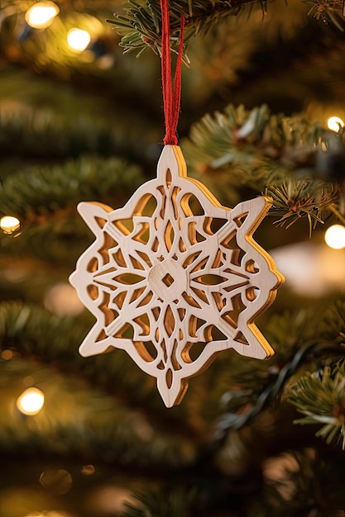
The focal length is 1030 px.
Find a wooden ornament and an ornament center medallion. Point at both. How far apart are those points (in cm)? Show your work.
Wooden ornament: at (176, 277), depth ≈ 36.6 cm
Ornament center medallion: at (168, 280), depth ≈ 37.0 cm
Gap across the image ≈ 0.3 cm
Depth gap = 37.0 - 36.6 = 0.4 cm
Total distance = √(gap across the image² + depth gap²) = √(0.3² + 0.4²) = 0.5 cm
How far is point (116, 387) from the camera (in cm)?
48.4
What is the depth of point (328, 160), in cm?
35.3
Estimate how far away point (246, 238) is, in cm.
35.4
